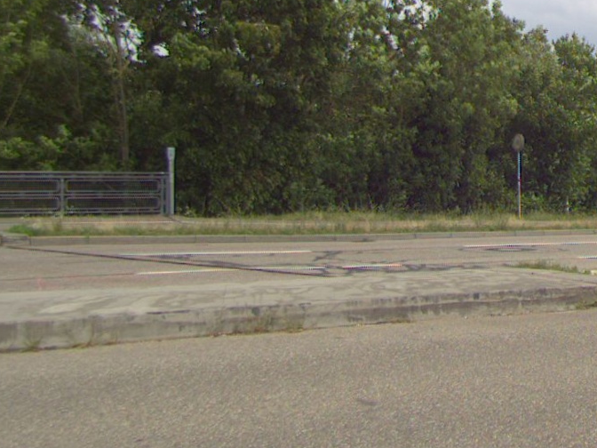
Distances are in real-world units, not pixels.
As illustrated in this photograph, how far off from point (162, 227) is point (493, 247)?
24.8 feet

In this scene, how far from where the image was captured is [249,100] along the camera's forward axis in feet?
82.9

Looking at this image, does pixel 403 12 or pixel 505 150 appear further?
pixel 505 150

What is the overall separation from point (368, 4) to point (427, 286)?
58.9 ft

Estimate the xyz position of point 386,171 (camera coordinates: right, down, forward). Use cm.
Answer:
(270, -153, 2706)

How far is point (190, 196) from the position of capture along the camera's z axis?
2498cm

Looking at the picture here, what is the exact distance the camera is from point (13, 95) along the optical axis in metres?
26.3

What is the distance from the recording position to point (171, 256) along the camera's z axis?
551 inches

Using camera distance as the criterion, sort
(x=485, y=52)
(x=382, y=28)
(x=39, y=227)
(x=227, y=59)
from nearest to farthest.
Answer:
(x=39, y=227), (x=227, y=59), (x=485, y=52), (x=382, y=28)

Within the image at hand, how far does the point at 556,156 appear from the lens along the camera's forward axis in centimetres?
3256

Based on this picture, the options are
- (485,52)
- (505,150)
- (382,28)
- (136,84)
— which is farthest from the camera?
(505,150)

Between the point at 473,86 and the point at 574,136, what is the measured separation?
8.17 meters

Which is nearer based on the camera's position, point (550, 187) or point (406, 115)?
point (406, 115)

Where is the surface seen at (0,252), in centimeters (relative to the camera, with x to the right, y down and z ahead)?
(-458, 37, 1570)

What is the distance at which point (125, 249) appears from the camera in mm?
15703

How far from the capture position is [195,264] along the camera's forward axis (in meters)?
12.4

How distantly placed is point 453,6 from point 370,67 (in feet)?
12.2

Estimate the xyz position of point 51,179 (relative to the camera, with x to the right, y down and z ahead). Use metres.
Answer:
(-6.09, -1.19, 24.78)

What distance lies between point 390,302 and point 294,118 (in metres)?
18.1

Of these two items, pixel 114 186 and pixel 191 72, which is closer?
pixel 191 72

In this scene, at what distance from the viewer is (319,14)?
74.2ft

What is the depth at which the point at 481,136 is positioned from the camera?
34.6 metres

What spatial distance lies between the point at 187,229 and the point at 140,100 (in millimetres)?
5877
